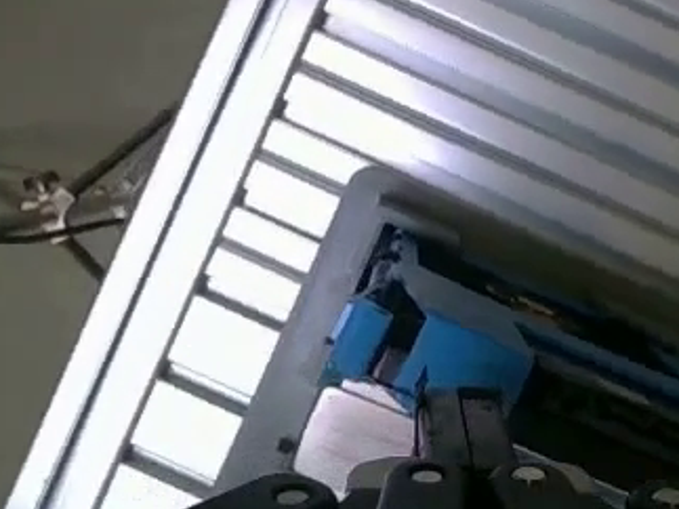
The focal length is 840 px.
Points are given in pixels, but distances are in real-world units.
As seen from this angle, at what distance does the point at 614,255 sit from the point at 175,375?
18.8 centimetres

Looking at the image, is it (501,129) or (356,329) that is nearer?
(356,329)

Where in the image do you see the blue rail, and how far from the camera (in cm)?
(425,343), 18.7 cm

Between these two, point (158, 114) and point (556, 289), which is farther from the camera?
point (158, 114)

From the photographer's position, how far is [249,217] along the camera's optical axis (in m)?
0.35

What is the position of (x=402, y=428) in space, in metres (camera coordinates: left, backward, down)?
(-0.025, -0.326, 0.066)

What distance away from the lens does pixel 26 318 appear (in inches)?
46.89

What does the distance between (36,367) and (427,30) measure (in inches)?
39.71

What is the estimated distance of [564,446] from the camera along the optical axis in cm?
19.0

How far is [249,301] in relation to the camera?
350mm

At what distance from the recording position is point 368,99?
0.34m

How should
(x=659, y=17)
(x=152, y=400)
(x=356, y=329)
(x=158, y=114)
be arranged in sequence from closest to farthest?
(x=356, y=329) → (x=659, y=17) → (x=152, y=400) → (x=158, y=114)

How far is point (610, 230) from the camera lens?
13.14 inches

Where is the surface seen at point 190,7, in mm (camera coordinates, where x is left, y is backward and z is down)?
(200, -1103, -331)

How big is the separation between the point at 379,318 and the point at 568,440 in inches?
2.03

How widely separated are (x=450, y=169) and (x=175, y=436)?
159mm

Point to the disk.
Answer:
(604, 371)

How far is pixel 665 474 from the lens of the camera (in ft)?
0.63

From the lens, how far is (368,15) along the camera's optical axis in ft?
1.09
